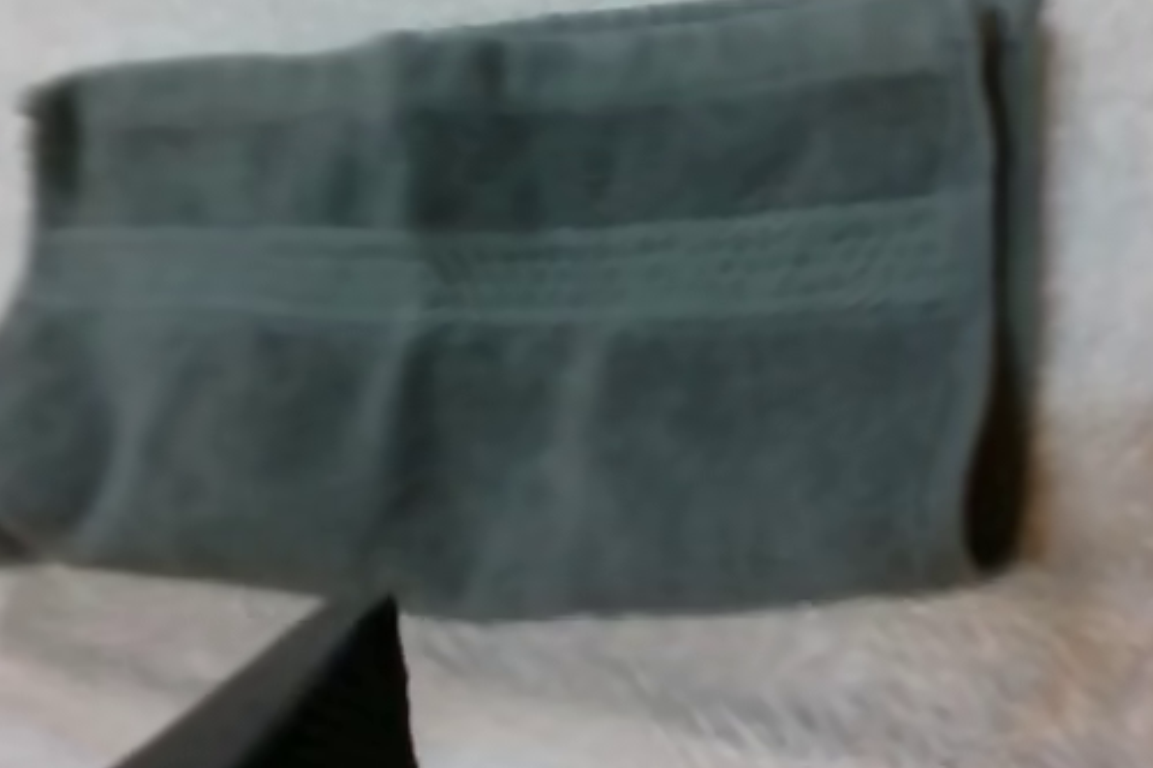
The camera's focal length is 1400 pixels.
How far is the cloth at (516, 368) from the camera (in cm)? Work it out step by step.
Physical span ≈ 14.6 cm
Opposite edges: (501, 25), (528, 615)
Span in the image = √((528 − 501)² + (615 − 25)²) = 591 px
Distance = focal length × physical span / span in the image = 1400 × 14.6 / 591 = 34.6 cm
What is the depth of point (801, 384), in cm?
30.5
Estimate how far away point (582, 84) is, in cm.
34.2
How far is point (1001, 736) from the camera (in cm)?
27.8
